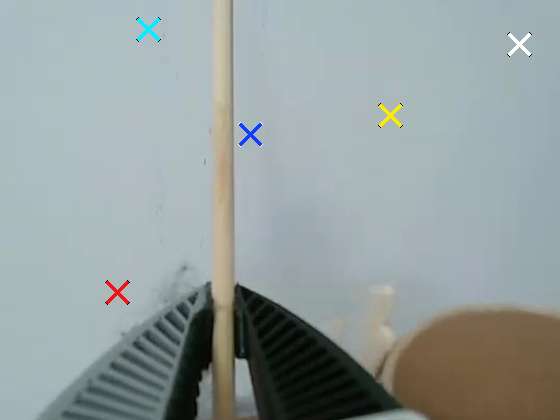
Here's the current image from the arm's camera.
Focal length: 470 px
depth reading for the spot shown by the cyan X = 234mm
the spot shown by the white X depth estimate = 261mm
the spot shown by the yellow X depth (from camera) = 269mm
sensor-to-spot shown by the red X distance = 293mm
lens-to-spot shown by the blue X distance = 263mm
